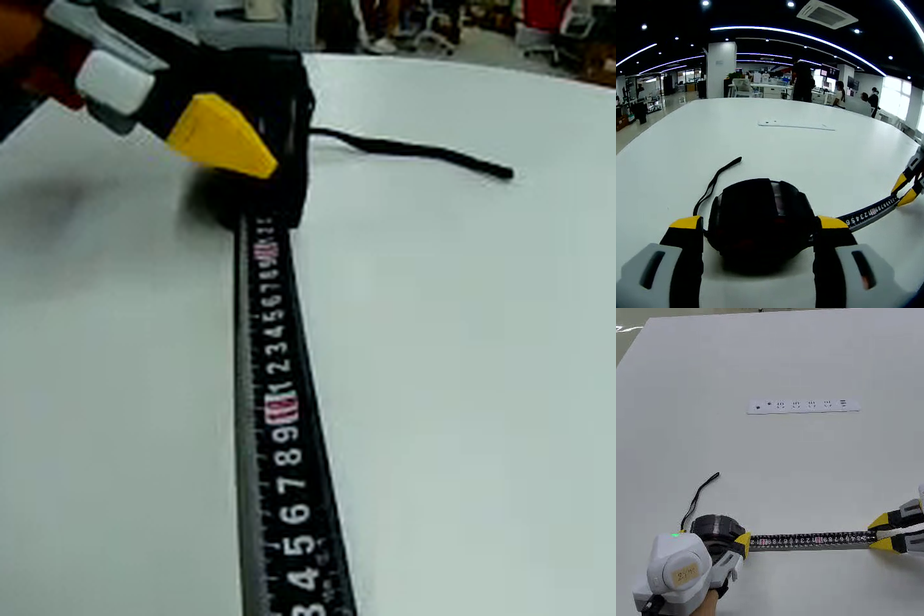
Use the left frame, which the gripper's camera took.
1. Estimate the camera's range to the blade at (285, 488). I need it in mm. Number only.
152
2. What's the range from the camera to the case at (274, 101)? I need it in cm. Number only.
26.9
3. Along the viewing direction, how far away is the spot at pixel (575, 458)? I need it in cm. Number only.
17.9
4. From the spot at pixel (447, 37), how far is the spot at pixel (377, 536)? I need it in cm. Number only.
475.3
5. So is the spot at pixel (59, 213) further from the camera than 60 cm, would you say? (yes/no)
No.
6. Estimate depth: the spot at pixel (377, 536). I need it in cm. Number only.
15.4
